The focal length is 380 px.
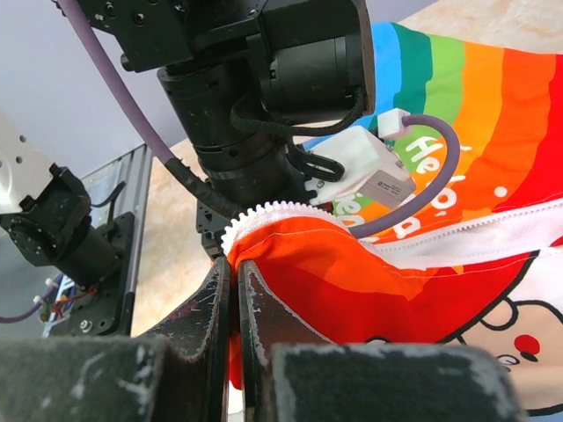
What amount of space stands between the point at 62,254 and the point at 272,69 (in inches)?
12.90

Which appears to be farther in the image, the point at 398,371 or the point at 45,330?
the point at 45,330

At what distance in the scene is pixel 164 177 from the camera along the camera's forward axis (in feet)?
1.88

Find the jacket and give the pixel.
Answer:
[402, 290]

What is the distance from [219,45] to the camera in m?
0.20

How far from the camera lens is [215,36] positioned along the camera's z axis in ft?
0.60

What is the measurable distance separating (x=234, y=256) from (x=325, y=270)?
0.123 ft

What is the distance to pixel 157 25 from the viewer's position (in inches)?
6.69

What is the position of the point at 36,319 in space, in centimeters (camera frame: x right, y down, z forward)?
(-31.1, 13.8, 45.3)

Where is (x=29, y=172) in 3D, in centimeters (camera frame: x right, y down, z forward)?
(-24.2, -3.7, 34.3)

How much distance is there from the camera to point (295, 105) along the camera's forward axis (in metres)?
0.20

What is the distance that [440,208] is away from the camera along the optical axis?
317 millimetres

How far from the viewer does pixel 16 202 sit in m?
0.33

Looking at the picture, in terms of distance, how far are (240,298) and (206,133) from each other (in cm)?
14.3

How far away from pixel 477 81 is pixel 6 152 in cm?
45.9

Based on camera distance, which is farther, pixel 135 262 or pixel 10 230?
pixel 135 262

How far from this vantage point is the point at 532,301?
24.0cm

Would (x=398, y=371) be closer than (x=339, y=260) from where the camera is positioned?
Yes
